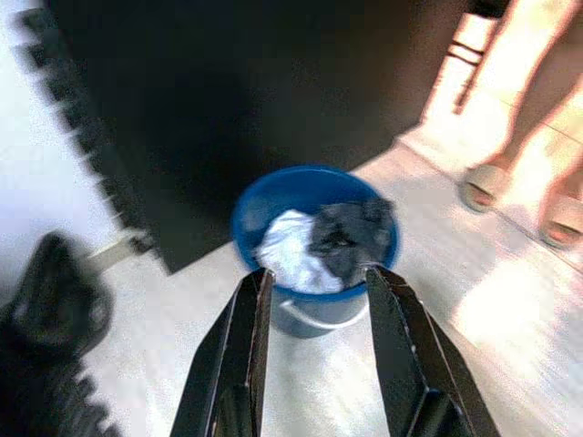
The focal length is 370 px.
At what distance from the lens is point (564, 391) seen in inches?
29.92

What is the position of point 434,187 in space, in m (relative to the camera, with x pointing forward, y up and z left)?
(1.096, 0.087, -0.422)

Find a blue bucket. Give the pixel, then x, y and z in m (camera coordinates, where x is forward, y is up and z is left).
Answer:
(314, 238), at (0.765, -0.047, -0.046)

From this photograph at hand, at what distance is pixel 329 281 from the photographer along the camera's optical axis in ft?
2.41

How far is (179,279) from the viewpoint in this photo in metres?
0.88

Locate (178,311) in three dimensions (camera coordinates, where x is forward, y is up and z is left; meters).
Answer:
(0.833, -0.216, 0.255)

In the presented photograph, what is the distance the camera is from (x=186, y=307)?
84.1 centimetres

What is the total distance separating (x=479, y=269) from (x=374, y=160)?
43.8cm

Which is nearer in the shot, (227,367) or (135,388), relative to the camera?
(227,367)

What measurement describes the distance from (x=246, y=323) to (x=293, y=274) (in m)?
0.64

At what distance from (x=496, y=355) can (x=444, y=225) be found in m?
0.35

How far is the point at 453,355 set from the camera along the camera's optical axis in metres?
0.07

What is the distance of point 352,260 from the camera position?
0.74 m

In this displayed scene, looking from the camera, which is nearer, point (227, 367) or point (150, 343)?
point (227, 367)

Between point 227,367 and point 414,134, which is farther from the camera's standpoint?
point 414,134

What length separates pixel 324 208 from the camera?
0.76 m

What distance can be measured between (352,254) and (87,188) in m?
0.53

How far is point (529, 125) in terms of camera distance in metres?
1.00
